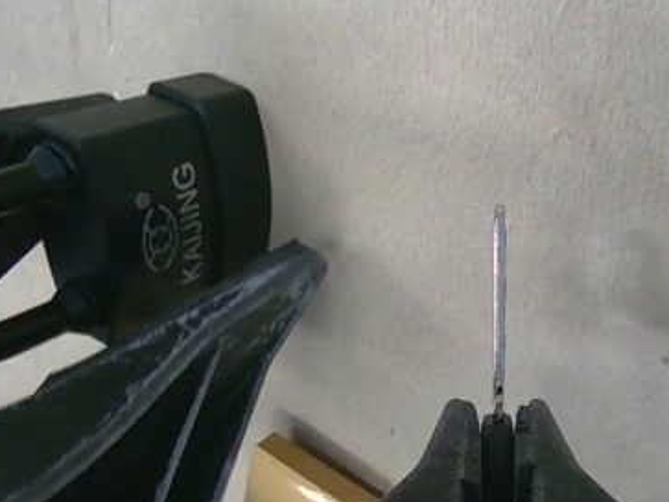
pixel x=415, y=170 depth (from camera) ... 7.2 inches.
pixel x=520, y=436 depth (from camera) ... 4.6 inches.
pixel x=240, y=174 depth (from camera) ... 8.3 inches.
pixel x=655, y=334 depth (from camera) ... 6.1 inches.
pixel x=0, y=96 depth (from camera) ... 11.4 inches.
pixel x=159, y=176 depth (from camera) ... 7.7 inches.
